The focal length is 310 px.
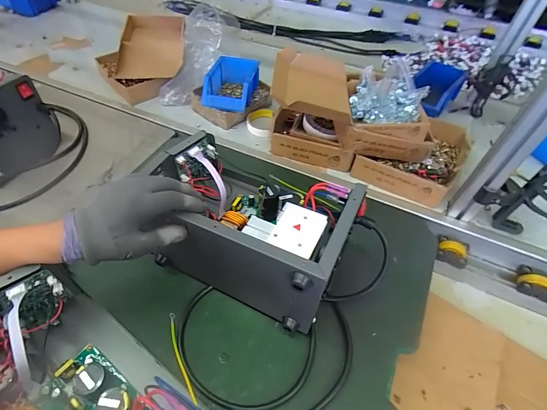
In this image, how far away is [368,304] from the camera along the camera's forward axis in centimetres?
49.2

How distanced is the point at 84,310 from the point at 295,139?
496 mm

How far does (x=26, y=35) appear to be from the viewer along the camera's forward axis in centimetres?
101.6

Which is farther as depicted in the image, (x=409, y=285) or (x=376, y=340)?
(x=409, y=285)

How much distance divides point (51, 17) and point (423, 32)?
4.801 feet

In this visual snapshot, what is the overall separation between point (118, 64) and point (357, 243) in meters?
0.80

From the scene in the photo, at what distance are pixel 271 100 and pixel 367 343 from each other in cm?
63.4

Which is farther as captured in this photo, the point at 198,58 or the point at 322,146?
the point at 198,58

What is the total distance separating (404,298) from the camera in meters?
0.51

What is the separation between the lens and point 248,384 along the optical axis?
402 mm

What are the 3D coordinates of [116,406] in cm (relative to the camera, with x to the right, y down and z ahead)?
(-14.0, 18.1, 26.4)

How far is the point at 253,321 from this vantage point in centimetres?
45.9

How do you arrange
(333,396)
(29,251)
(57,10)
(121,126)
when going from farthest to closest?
(57,10) > (121,126) > (333,396) > (29,251)

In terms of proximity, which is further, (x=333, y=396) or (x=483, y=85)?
(x=483, y=85)

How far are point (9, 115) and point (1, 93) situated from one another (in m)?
0.05

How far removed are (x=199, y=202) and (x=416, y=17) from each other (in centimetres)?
144.4

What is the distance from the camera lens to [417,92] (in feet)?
2.26

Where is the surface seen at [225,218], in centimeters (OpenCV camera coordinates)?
(-6.4, 1.8, 40.5)

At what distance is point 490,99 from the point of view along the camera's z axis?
86.5 cm

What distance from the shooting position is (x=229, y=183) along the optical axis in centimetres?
54.4

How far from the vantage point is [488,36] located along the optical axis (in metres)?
1.33

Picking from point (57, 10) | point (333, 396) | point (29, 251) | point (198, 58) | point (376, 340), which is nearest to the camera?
point (29, 251)

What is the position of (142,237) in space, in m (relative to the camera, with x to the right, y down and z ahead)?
(-0.152, 0.038, 0.350)
